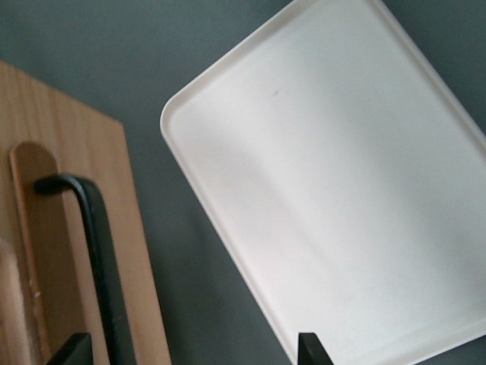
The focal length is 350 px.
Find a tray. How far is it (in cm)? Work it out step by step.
Position in the image: (342, 177)
Edges: (262, 26), (445, 349)
Apparent size = √((445 - 262)² + (349 - 26)²) = 371 px
Real size ≈ 39.7 cm
Depth = focal length × real size / apparent size = 350 × 39.7 / 371 = 37.5 cm
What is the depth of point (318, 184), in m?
0.384
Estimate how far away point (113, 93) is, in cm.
46.7
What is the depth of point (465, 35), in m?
0.343
